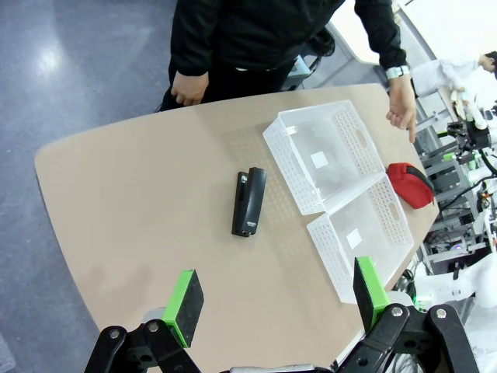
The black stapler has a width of 46 millimetres.
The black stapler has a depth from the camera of 471 millimetres.
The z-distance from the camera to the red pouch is 786 millimetres.
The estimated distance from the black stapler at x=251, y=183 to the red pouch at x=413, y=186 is 602 millimetres.
